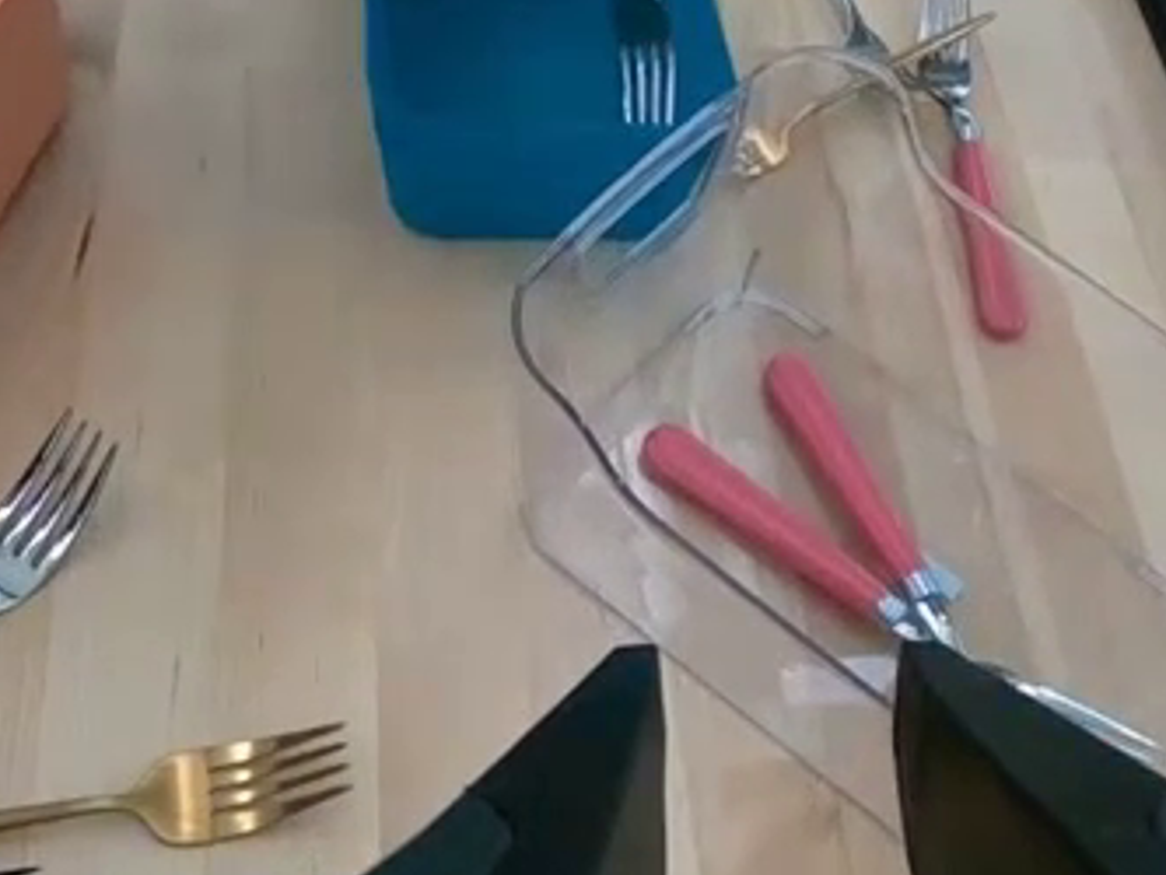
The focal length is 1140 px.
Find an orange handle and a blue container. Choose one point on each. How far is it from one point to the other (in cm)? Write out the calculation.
Orange handle: pixel (681, 463), depth ≈ 39.2 cm
Blue container: pixel (495, 85), depth ≈ 46.3 cm
Difference in the image plane ≈ 17.5 cm
Depth difference = 46.3 - 39.2 = 7.1 cm
Straight-line distance = √(difference in the image plane² + depth difference²) = √(17.5² + 7.1²) = 18.9 cm
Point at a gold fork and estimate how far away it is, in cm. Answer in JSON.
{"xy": [215, 792], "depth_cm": 31.9}
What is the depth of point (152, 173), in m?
0.413
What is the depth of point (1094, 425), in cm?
44.7
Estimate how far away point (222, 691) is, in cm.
33.7
